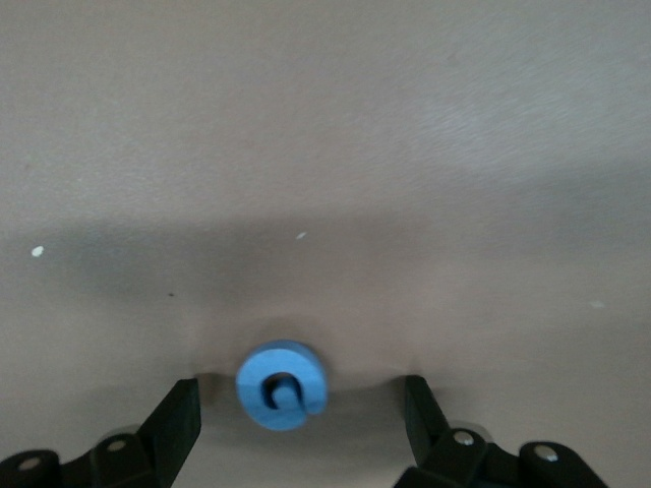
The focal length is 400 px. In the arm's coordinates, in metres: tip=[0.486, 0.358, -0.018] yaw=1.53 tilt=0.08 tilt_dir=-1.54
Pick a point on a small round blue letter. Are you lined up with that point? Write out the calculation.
Small round blue letter: at (282, 385)
Where the gripper would land: (301, 388)
Offset right in the picture ≈ -0.004 m
Offset up in the picture ≈ 0.011 m
Picture right, in the arm's axes = (cos(yaw), sin(yaw)) = (cos(1.53), sin(1.53)) = (0.041, 0.999)
Picture up, in the arm's axes = (-sin(yaw), cos(yaw)) = (-0.999, 0.041)
Move = offset right · picture right + offset up · picture up = -0.004 · (0.041, 0.999) + 0.011 · (-0.999, 0.041) = (-0.011, -0.004) m
Goal = tip + move = (0.486, 0.358) + (-0.011, -0.004) = (0.475, 0.354) m
Distance to move = √((-0.011)² + (-0.004)²) = 0.012 m
Lined up (within 0.02 m)? 0.012 < 0.02, so yes
